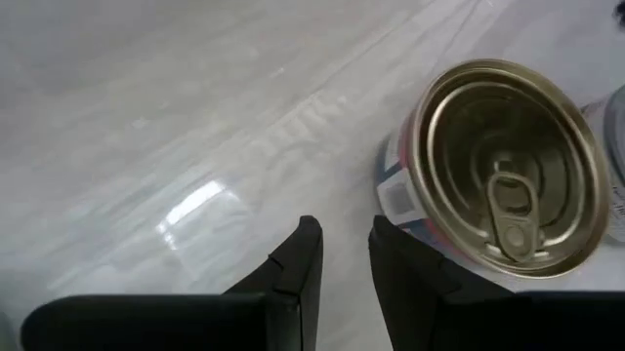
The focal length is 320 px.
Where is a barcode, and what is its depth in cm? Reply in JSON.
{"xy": [400, 203], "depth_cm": 11.8}
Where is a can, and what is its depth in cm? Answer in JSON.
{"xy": [493, 180], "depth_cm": 11.5}
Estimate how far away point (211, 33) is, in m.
0.15
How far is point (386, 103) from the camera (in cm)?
16.3
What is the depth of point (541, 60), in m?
0.20
